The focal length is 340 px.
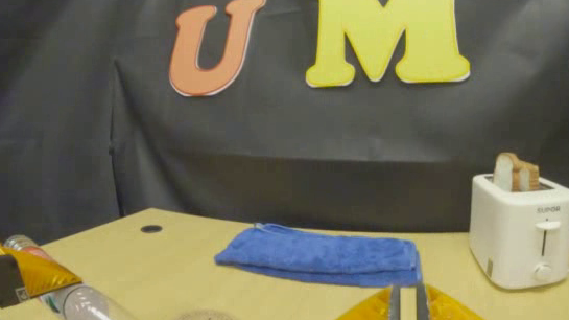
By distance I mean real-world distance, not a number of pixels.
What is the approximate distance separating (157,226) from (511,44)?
0.960m

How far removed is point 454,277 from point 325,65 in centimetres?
55.5

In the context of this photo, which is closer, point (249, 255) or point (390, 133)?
point (249, 255)

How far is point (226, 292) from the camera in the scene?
0.502 metres

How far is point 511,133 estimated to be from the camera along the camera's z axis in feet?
1.682

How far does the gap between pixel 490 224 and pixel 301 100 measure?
0.495 meters

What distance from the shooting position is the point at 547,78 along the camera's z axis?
17.62 inches

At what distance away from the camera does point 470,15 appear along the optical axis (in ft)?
1.723

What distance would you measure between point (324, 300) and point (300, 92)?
49.8 centimetres

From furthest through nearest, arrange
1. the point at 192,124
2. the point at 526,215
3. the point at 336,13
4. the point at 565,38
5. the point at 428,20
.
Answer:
the point at 192,124 → the point at 336,13 → the point at 428,20 → the point at 565,38 → the point at 526,215

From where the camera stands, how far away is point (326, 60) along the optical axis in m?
0.713

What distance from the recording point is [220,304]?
460 mm

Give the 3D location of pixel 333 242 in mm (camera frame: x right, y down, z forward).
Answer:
(87, 180, 627)

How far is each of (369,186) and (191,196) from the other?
53.1 cm

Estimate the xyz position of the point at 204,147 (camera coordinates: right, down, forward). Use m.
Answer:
(-0.220, -0.032, 0.882)

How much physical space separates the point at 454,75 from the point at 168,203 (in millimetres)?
906

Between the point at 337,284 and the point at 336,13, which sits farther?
the point at 336,13

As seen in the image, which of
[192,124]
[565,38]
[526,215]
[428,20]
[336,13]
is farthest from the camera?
[192,124]

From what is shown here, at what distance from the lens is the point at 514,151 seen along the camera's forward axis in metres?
0.516

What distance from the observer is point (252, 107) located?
0.810 m

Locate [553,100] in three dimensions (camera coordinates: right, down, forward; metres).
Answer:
(0.479, -0.122, 0.450)

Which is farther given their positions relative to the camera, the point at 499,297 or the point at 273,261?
the point at 273,261

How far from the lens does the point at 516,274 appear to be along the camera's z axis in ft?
1.170
